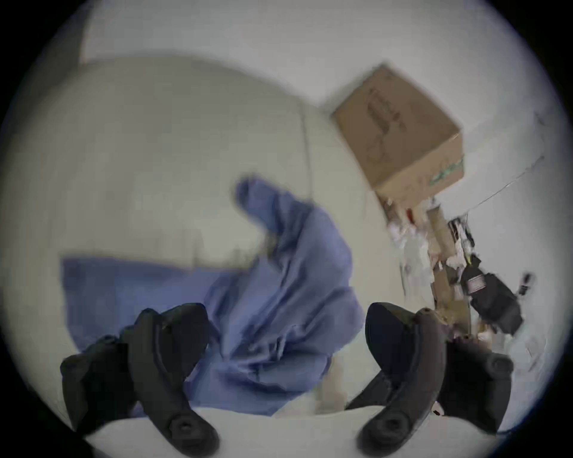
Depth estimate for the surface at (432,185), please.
It's about 67.8 centimetres away.
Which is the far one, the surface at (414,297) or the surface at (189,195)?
I'd go with the surface at (414,297).
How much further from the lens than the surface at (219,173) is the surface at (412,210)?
It's 64.0 centimetres farther away.
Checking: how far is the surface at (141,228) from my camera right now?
Somewhere near 17.6 centimetres.
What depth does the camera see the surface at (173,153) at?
I'd estimate 24.4 centimetres.
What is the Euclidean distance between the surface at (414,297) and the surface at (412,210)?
My estimate is 63.0 centimetres.
